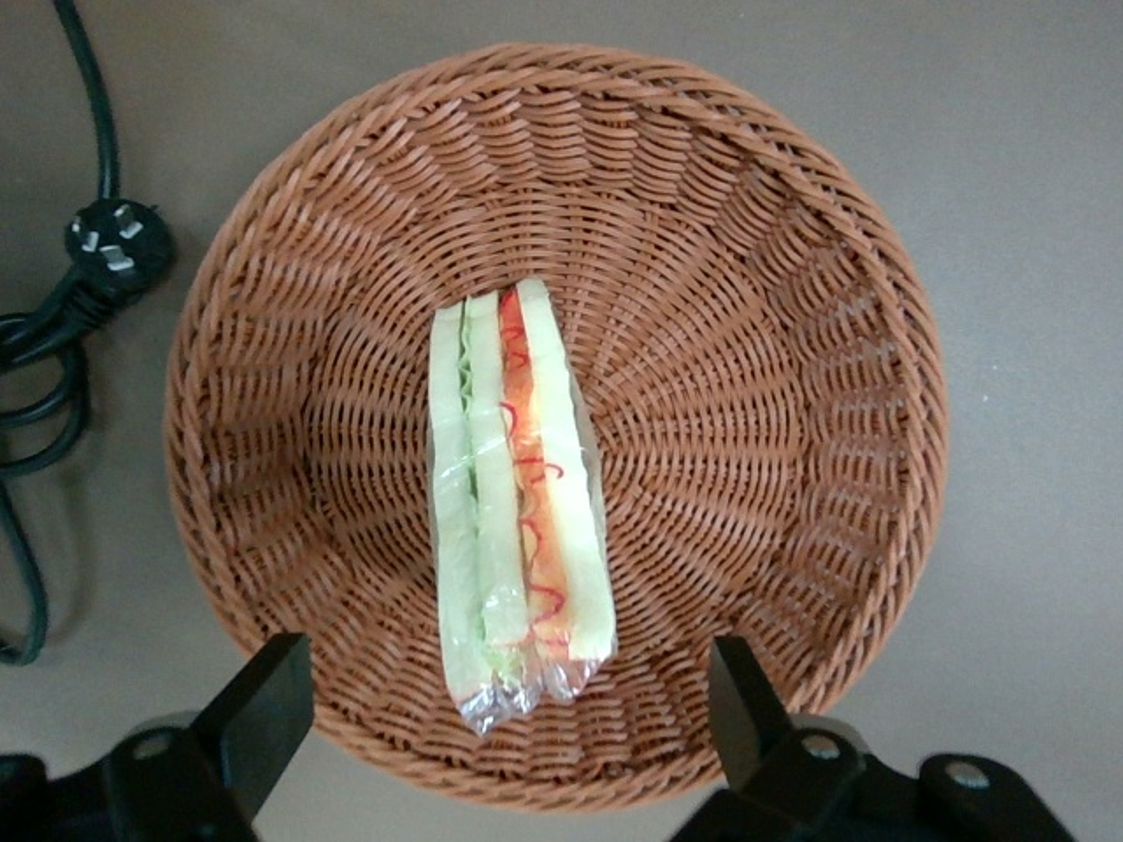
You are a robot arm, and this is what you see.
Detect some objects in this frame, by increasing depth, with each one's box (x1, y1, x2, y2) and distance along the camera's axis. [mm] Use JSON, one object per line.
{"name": "wrapped sandwich", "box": [428, 279, 616, 733], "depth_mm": 194}
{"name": "black power cable", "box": [0, 0, 172, 665], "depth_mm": 261}
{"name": "brown wicker basket", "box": [167, 44, 948, 810], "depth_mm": 283}

